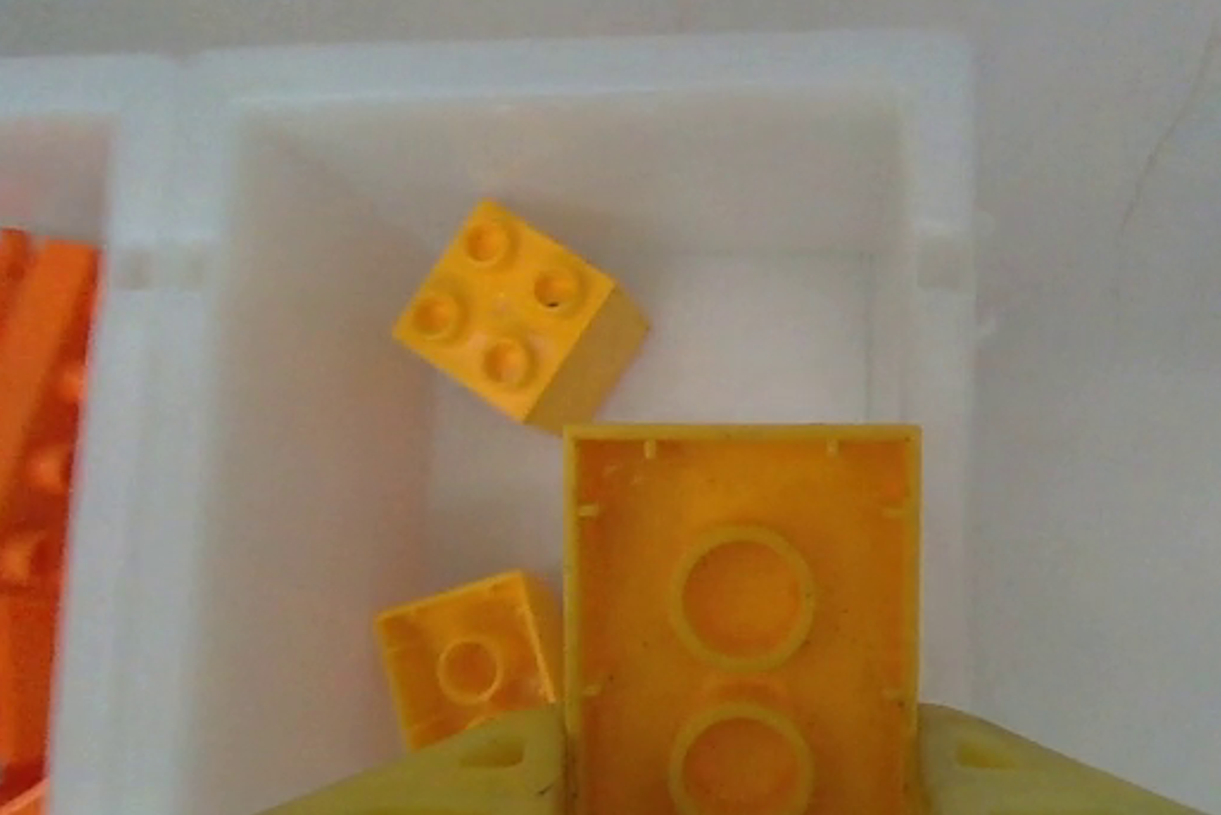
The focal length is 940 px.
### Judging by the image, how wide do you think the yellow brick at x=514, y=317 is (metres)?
0.031 m

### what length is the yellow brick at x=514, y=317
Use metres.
0.044 m

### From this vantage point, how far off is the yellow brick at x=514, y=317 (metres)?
0.172 m

